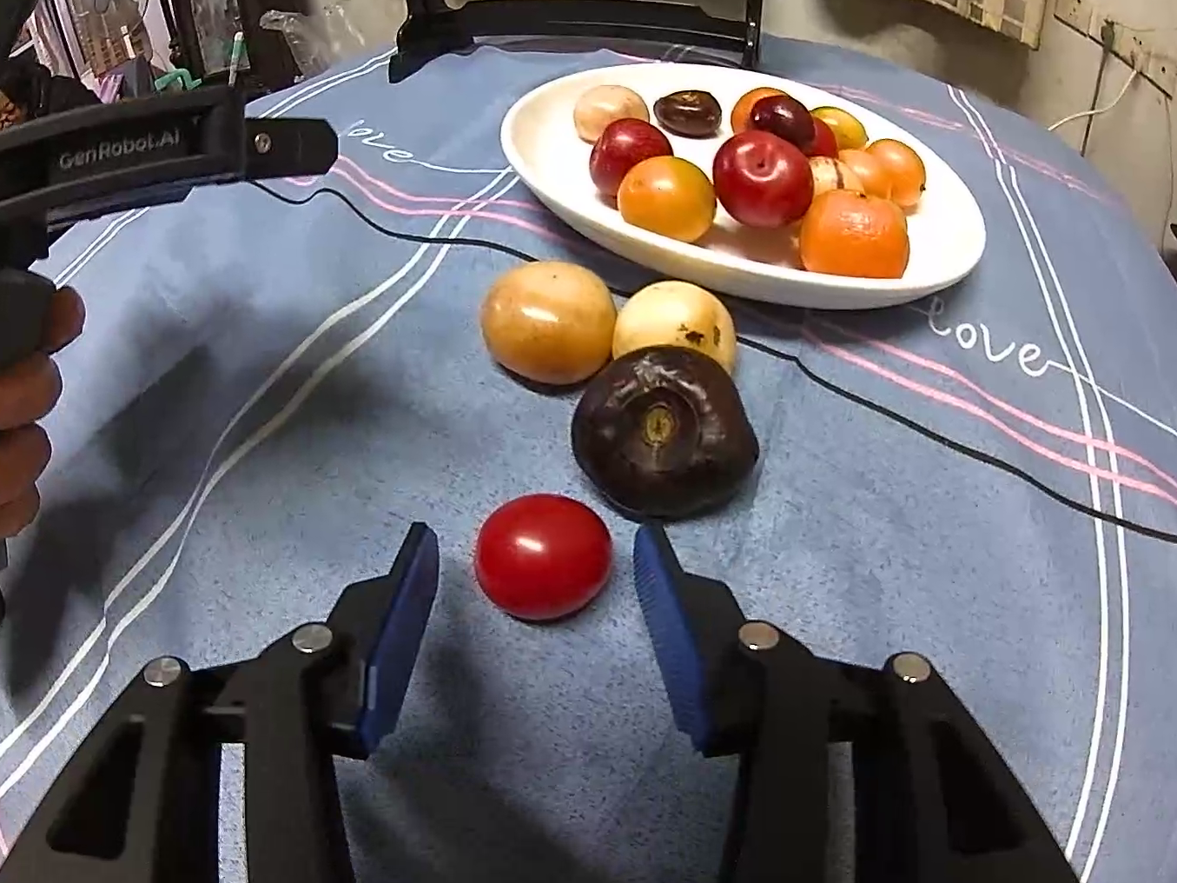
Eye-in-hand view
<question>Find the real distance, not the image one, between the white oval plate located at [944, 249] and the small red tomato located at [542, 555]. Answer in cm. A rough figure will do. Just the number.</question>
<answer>23</answer>
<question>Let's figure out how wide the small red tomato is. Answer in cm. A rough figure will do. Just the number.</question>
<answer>3</answer>
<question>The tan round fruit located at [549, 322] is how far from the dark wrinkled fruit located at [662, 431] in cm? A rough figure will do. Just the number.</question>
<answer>5</answer>
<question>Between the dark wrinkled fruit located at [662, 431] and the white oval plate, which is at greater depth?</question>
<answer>white oval plate</answer>
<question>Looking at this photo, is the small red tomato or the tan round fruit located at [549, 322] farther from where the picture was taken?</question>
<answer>tan round fruit</answer>
